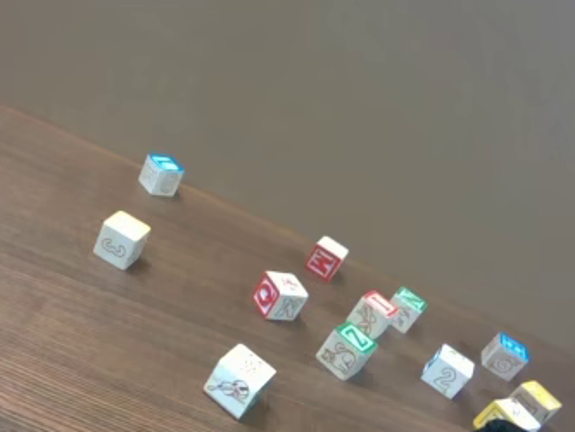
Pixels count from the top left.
- camera proximity the green-marked cube @ x=408, y=301 vs the numbered cube @ x=239, y=379: The numbered cube.
- distance camera to the pinched cube @ x=278, y=294: 18 inches.
